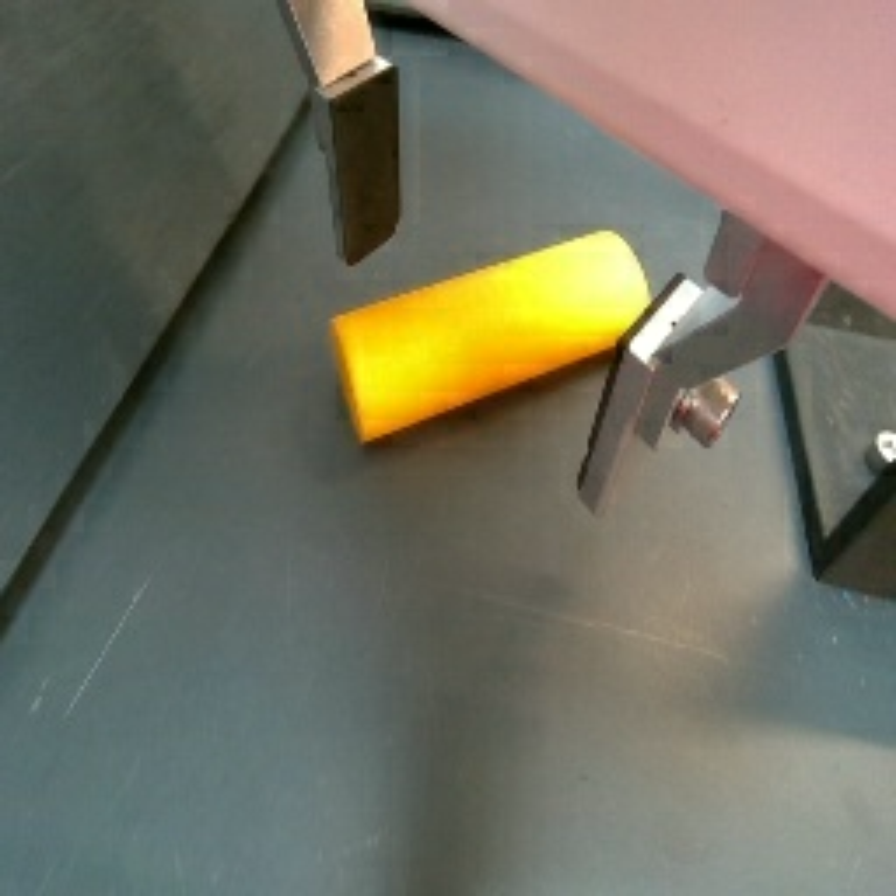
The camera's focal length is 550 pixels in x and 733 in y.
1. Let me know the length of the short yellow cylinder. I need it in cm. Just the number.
10.1
